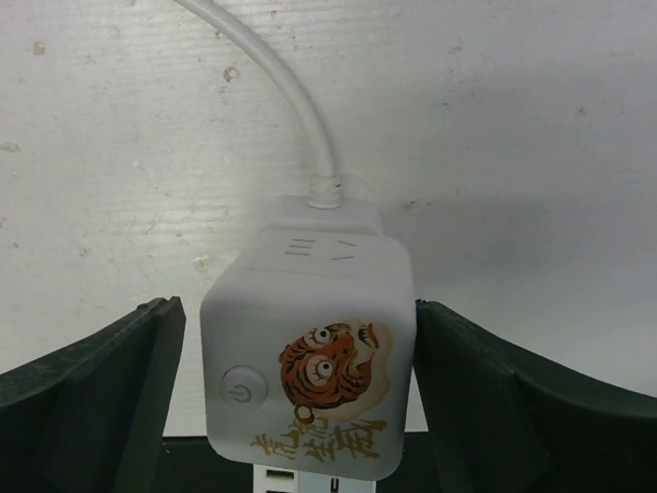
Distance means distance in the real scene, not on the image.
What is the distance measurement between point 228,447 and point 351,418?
3.3 centimetres

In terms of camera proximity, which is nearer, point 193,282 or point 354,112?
point 354,112

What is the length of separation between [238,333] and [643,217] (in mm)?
177

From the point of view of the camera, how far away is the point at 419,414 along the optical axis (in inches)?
9.38

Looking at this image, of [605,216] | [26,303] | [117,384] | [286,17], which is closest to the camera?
[117,384]

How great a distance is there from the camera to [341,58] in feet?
0.59

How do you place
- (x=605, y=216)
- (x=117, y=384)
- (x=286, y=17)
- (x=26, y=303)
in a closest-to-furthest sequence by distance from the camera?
(x=117, y=384) → (x=286, y=17) → (x=605, y=216) → (x=26, y=303)

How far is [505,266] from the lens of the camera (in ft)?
0.69

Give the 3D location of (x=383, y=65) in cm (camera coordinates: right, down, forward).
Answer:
(2.1, -6.9, 18.2)

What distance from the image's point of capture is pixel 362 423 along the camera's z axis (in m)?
0.12

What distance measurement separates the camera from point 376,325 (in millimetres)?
111

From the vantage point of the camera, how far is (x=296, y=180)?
0.650 feet

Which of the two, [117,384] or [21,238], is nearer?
[117,384]

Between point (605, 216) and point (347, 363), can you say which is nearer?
point (347, 363)

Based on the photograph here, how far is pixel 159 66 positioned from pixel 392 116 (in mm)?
94

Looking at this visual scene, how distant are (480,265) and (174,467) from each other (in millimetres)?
191

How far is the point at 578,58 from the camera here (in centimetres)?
18.0

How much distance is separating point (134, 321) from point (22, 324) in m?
0.15

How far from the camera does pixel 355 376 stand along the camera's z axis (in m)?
0.11

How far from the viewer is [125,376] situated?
10.1 cm

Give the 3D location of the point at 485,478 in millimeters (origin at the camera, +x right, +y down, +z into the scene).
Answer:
(29, 44, 91)

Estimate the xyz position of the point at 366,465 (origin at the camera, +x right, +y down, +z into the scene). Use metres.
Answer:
(0.009, 0.054, 0.118)

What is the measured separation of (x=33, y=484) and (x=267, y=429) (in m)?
0.06
